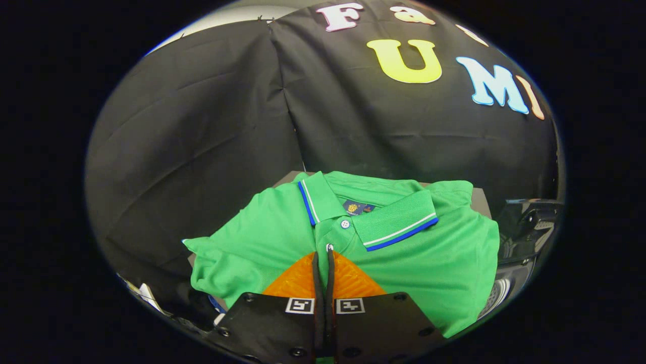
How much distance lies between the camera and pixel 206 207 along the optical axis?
0.555 meters

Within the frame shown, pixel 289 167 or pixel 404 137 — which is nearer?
pixel 404 137

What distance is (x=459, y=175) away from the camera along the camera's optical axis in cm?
59.4

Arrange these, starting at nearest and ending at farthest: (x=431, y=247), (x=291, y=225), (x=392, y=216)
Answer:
(x=431, y=247)
(x=392, y=216)
(x=291, y=225)

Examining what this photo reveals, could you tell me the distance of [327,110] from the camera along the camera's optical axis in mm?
708

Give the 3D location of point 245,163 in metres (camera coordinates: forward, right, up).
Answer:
(0.653, -0.364, 0.128)

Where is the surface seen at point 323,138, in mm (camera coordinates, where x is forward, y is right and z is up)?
(803, -24, 288)

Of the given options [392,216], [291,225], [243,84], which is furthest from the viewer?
[243,84]

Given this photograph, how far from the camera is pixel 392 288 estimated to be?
0.109 m

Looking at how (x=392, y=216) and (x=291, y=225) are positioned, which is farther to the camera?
(x=291, y=225)

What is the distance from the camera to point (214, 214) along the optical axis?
590 millimetres

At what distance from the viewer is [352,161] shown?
2.743ft

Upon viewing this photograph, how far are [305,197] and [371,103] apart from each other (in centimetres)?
65.0

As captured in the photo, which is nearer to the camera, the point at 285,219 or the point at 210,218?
the point at 285,219

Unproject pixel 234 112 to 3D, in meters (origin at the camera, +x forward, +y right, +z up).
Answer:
(0.547, -0.397, 0.372)

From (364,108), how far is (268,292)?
0.792m

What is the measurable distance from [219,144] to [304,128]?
1.409ft

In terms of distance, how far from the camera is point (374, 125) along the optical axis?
0.692m

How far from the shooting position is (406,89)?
526 millimetres

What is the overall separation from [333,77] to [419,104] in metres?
0.416

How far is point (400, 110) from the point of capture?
1.947ft

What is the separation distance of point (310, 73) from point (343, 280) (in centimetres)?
88.3

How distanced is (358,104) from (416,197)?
0.674 m
